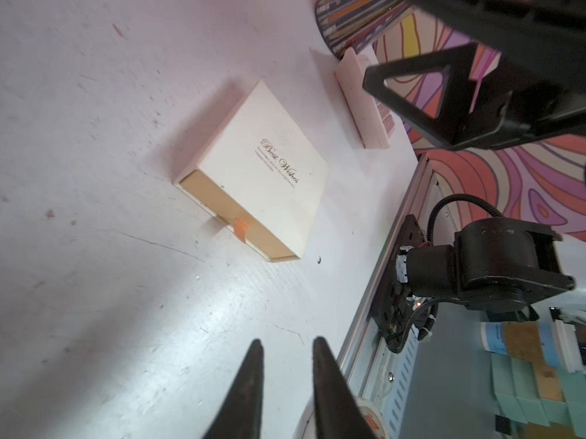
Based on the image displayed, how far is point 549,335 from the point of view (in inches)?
19.70

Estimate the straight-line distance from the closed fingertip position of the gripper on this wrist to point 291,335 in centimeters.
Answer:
11.5

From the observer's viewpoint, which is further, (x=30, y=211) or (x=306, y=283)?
(x=306, y=283)

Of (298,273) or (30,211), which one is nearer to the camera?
(30,211)

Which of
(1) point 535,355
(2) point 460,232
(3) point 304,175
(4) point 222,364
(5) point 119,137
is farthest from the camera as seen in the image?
(1) point 535,355

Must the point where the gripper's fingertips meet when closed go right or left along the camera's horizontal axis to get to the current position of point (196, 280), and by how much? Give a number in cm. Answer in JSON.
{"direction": "left", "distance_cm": 5.9}

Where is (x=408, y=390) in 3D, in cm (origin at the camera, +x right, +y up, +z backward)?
(14.2, -19.8, -31.1)

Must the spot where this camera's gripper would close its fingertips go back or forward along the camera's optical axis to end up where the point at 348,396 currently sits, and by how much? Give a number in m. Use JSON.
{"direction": "back", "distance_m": 0.028}

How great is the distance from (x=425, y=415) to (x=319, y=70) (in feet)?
1.43

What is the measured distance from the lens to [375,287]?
1.007ft

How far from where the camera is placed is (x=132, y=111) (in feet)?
0.48

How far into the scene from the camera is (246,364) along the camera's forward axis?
3.13 inches

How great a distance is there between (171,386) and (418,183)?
0.49 metres

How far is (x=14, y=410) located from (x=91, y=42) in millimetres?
174

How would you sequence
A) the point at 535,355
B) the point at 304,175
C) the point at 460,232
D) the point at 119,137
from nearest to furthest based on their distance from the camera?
the point at 119,137
the point at 304,175
the point at 460,232
the point at 535,355

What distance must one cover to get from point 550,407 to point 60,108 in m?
0.83

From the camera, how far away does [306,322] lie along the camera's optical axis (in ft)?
0.71

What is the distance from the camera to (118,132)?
5.48 inches

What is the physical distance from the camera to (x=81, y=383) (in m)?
0.11

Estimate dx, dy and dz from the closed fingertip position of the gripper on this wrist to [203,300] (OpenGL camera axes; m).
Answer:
(-0.055, 0.000, -0.061)

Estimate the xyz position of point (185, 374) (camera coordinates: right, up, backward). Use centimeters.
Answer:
(-6.3, -8.5, -14.3)

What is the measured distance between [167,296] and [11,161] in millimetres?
93

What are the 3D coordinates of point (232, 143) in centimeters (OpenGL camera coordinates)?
(-3.8, 4.4, -15.0)

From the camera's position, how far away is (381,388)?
26.9 cm

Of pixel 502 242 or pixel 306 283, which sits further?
pixel 502 242

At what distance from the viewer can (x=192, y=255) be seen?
0.16 metres

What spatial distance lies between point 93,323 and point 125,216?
0.172 feet
